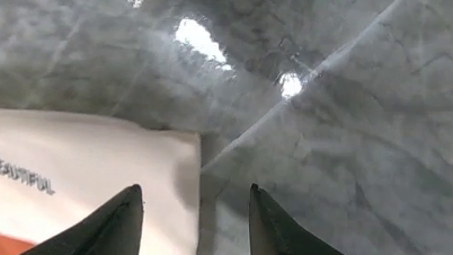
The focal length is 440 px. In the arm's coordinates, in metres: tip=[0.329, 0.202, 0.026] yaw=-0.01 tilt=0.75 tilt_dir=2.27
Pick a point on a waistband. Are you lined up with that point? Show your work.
Waistband: pixel (43, 161)
Going straight down, the gripper lands at: (215, 182)
Gap right in the picture ~ -0.086 m
Gap up in the picture ~ -0.007 m (measured in the arm's xy plane; from this camera angle, the point appears above the landing spot)
Picture right, in the arm's axes = (cos(yaw), sin(yaw)) = (cos(-0.01), sin(-0.01)) = (1.000, -0.010)
Picture up, in the arm's axes = (-sin(yaw), cos(yaw)) = (0.010, 1.000)
Move = gap right * picture right + gap up * picture up = -0.086 * (1.000, -0.010) + (-0.007) * (0.010, 1.000) = (-0.086, -0.006) m
Goal = tip + move = (0.329, 0.202) + (-0.086, -0.006) = (0.243, 0.196) m
Distance to move = sqrt((-0.086)**2 + (-0.006)**2) = 0.086 m
Lined up (within 0.02 m)? 0.086 >= 0.02, so no
